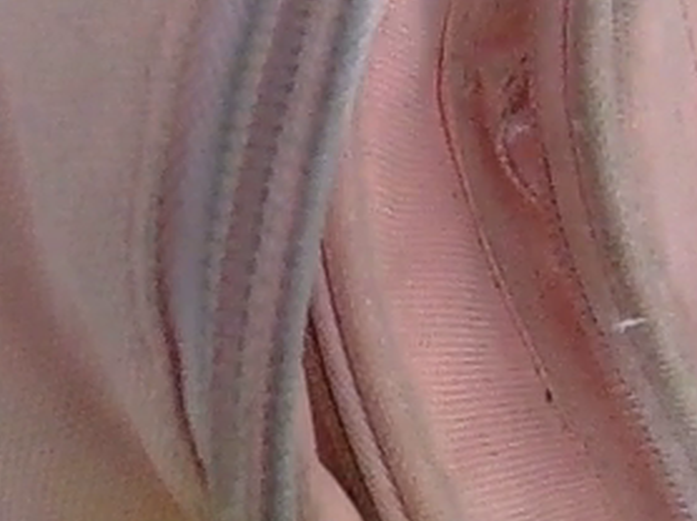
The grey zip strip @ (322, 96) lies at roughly 7 cm from the camera.
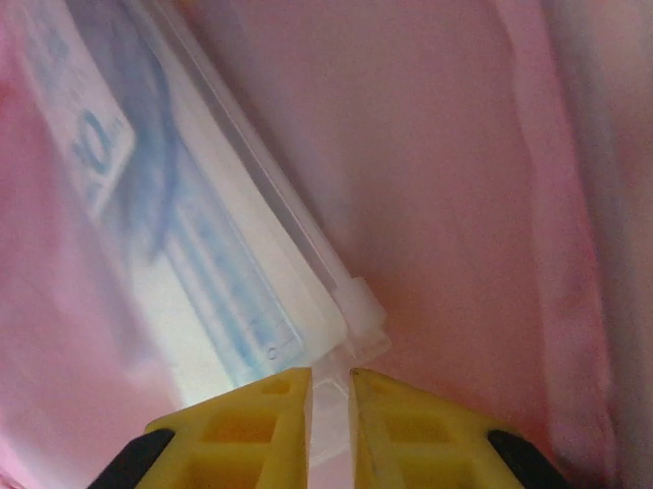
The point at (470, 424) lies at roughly 7 cm from the camera.
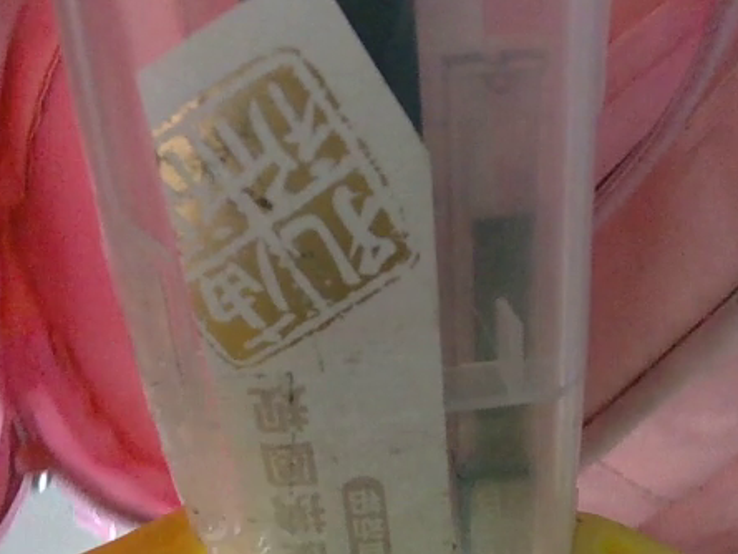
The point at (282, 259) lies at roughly 7 cm from the camera.
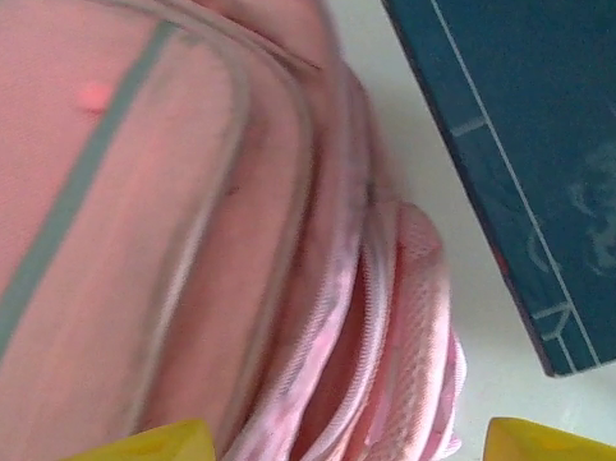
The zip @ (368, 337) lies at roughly 19 cm from the camera.
